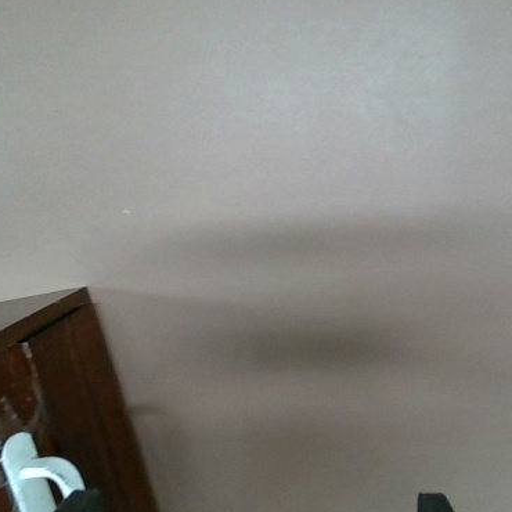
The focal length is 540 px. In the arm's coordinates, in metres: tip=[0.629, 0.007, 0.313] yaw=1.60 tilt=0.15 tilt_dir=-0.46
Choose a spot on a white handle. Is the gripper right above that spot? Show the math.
White handle: pixel (21, 461)
Where the gripper would land: (304, 256)
Error right in the picture ≈ -0.181 m
Error up in the picture ≈ -0.103 m
Picture right, in the arm's axes = (cos(yaw), sin(yaw)) = (cos(1.60), sin(1.60)) = (-0.029, 1.000)
Picture up, in the arm's axes = (-sin(yaw), cos(yaw)) = (-1.000, -0.029)
Move = error right × picture right + error up × picture up = -0.181 × (-0.029, 1.000) + (-0.103) × (-1.000, -0.029) = (0.108, -0.178) m
New position = tip + move = (0.629, 0.007) + (0.108, -0.178) = (0.737, -0.171) m
Distance to move = √(0.108² + (-0.178)²) = 0.208 m
Lined up (within 0.02 m)? 0.208 ≥ 0.02, so no
